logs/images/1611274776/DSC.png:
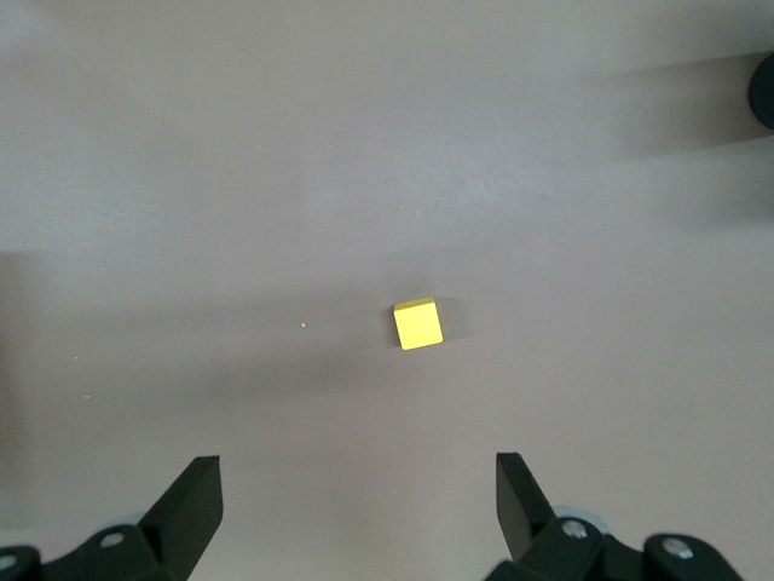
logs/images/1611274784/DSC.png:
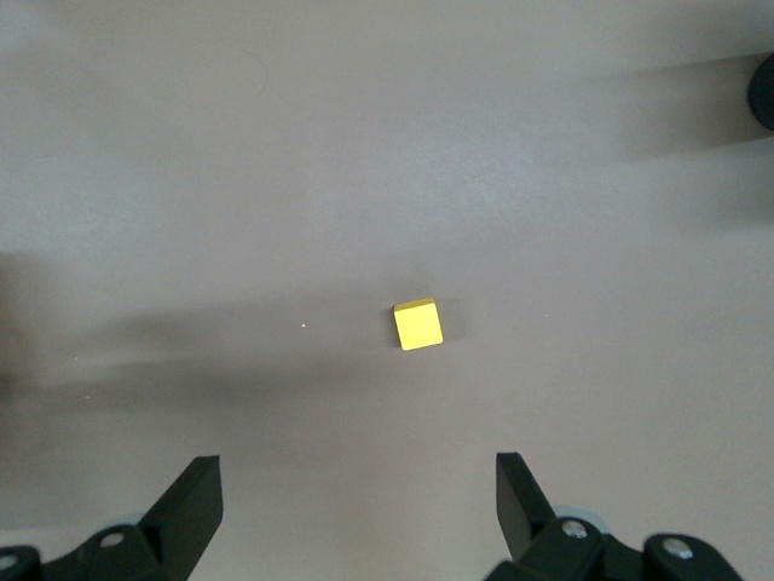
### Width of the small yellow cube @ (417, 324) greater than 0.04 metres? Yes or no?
yes

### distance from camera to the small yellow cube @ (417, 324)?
0.552 metres

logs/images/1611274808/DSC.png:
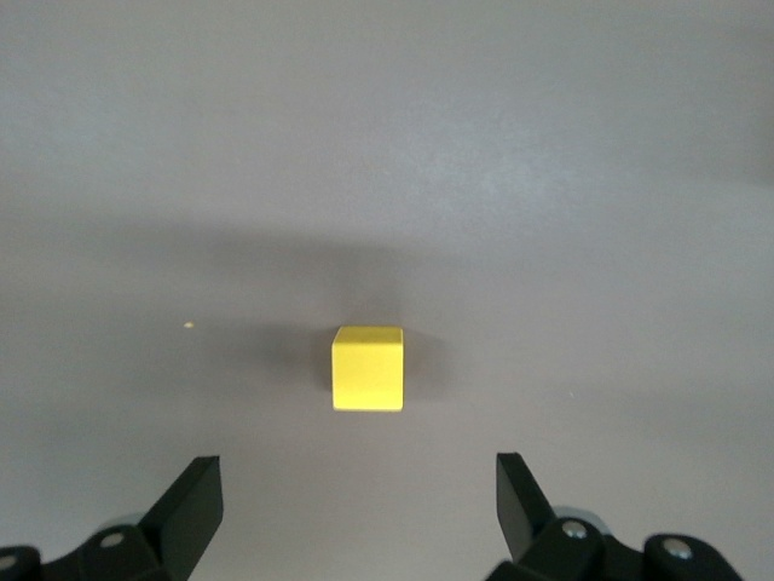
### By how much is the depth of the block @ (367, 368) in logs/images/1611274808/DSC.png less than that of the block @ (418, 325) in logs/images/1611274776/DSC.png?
0.240 metres

